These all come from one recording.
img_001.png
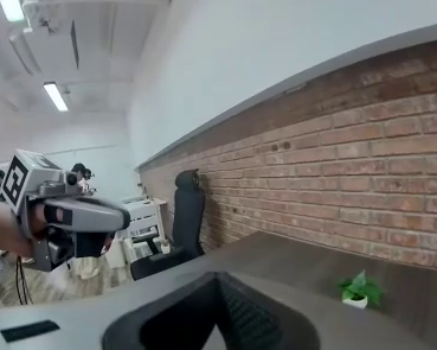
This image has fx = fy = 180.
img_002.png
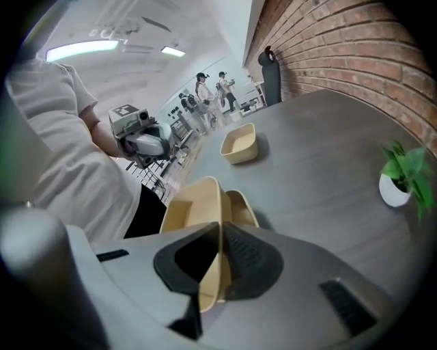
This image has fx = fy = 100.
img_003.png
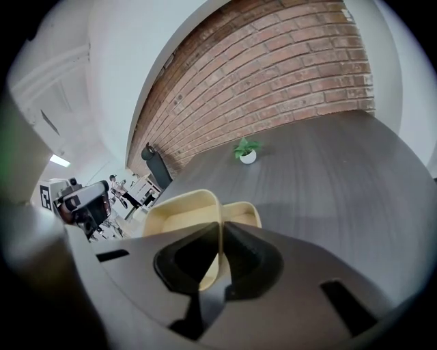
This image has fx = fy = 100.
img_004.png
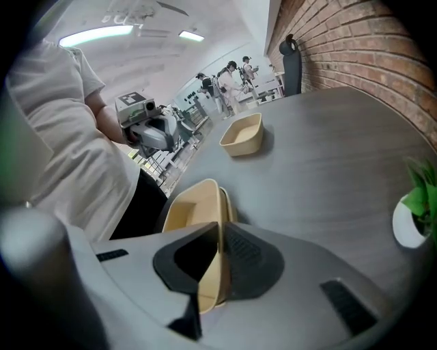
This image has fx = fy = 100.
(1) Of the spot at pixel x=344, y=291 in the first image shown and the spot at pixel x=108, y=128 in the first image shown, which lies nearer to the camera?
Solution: spot at pixel x=344, y=291 in the first image shown
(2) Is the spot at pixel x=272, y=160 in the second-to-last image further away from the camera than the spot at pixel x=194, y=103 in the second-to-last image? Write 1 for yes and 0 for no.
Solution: 0
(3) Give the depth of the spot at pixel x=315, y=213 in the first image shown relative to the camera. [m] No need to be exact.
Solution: 0.7
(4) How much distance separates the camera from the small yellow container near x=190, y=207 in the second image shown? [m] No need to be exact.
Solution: 0.2
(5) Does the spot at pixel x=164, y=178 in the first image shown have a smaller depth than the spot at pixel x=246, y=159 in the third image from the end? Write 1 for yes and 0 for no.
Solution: 0
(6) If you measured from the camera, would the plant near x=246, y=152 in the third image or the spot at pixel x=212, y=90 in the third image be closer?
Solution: plant near x=246, y=152 in the third image
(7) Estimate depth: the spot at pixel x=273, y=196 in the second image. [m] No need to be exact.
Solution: 0.2
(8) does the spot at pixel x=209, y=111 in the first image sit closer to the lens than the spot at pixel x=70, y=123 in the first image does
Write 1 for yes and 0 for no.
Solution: 1
